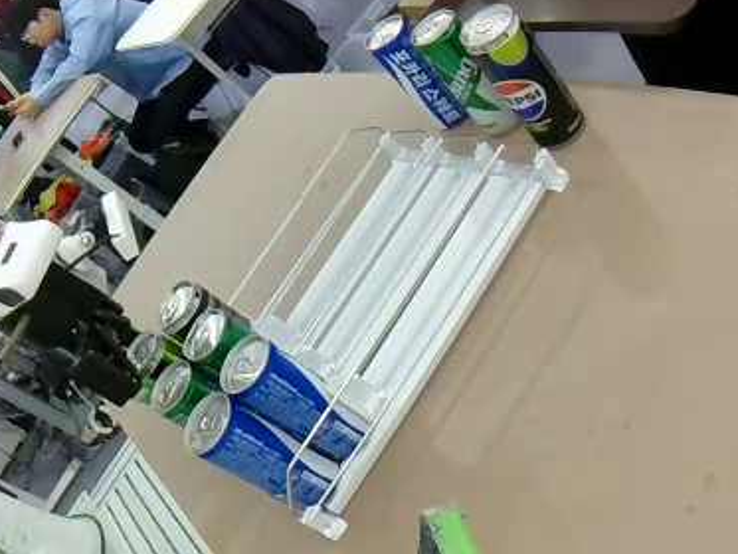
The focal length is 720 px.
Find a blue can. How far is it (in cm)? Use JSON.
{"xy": [224, 434], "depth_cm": 52.9}
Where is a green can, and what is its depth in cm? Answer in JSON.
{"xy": [436, 36], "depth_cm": 62.8}
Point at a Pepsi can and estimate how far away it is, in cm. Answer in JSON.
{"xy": [493, 36], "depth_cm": 54.6}
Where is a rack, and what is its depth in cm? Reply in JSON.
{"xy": [370, 305], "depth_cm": 69.3}
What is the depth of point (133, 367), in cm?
63.7
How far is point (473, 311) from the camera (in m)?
0.60
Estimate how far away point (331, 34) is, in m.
3.29
